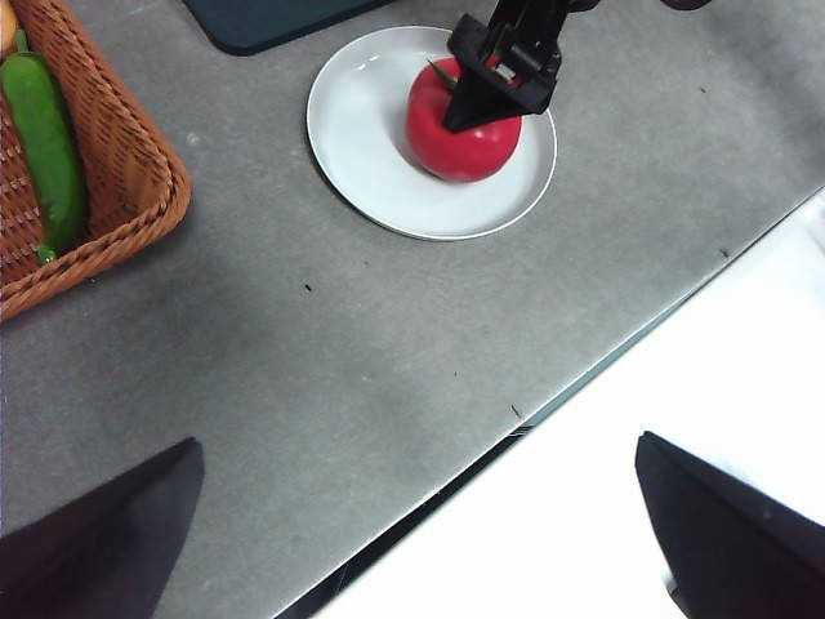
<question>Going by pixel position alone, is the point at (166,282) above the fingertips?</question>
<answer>yes</answer>
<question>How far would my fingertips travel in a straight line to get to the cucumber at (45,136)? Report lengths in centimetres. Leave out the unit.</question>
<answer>34.8</answer>
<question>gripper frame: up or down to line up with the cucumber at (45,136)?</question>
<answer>up</answer>
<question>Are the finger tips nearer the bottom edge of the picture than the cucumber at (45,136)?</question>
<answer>yes</answer>
